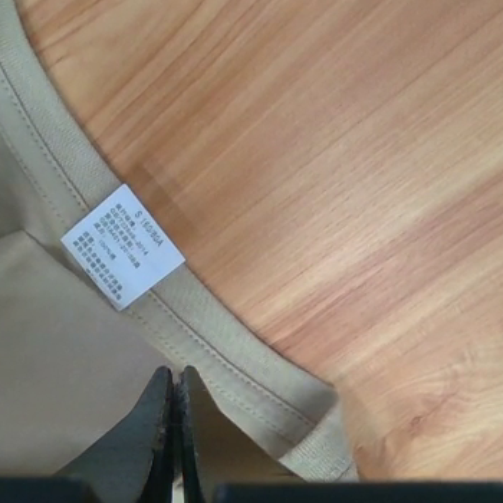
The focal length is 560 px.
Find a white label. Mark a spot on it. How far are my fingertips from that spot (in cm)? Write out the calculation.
Where the fingertips would meet: at (177, 384), depth ≈ 14.9 cm
White label: at (120, 245), depth ≈ 18.1 cm
Forward = object depth - fingertip depth = 18.1 - 14.9 = 3.2 cm
Right of the fingertips ≈ -1.9 cm
Down from the fingertips ≈ -4.1 cm
Straight-line distance = √(forward² + right² + down²) = √(3.2² + (-1.9)² + (-4.1)²) = 5.5 cm
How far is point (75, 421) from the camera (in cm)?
19.7
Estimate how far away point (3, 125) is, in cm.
17.6
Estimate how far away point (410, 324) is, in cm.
18.8
